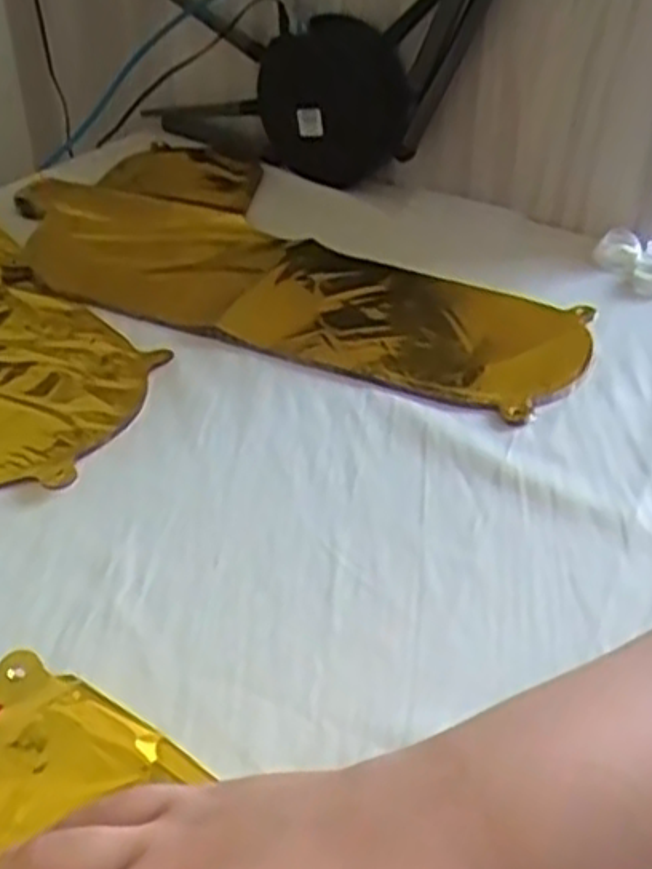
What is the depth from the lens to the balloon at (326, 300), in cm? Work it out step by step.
Opposite edges: (21, 190), (593, 355)
Real size across the view ≈ 38.5 cm
Apparent size = √((593 - 21)² + (355 - 190)²) = 595 px
Focal length ≈ 980 px
Distance from the camera = focal length · real size / apparent size = 980 · 38.5 / 595 = 63.4 cm
